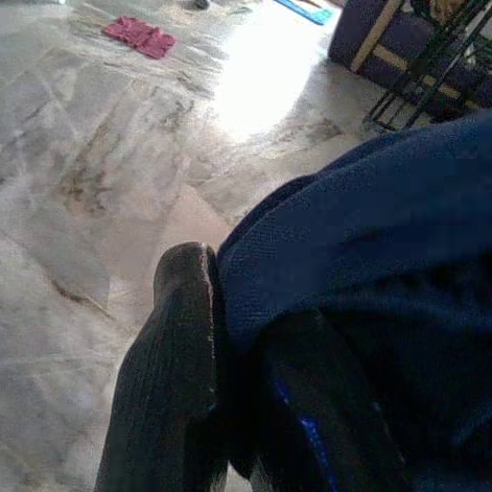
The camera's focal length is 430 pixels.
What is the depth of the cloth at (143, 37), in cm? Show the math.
True size ≈ 24.9 cm
Opposite edges: (113, 22), (169, 50)
Size in the image = sqrt((169 - 113)^2 + (50 - 22)^2) = 63 px
Distance = focal length * true size / size in the image = 430 * 24.9 / 63 = 170.0 cm
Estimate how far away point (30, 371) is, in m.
0.785
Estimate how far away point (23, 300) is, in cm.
86.1
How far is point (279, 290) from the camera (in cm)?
6.8
